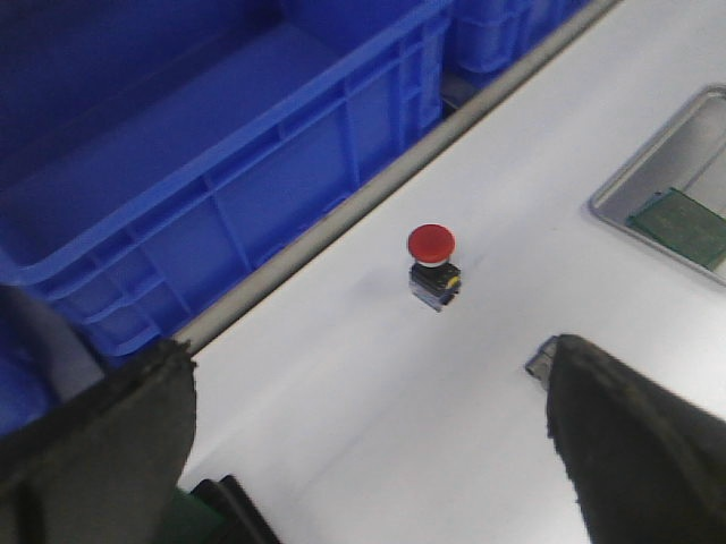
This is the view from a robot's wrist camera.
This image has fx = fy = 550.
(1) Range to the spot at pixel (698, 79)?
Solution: The spot at pixel (698, 79) sits about 61 centimetres away.
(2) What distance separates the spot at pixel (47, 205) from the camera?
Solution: About 56 centimetres.
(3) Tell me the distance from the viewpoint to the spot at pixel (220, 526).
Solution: Its depth is about 37 centimetres.
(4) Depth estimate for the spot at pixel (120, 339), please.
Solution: Depth: 44 centimetres.
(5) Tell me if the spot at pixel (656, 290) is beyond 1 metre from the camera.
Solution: No
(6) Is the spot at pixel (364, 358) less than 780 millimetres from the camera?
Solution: Yes
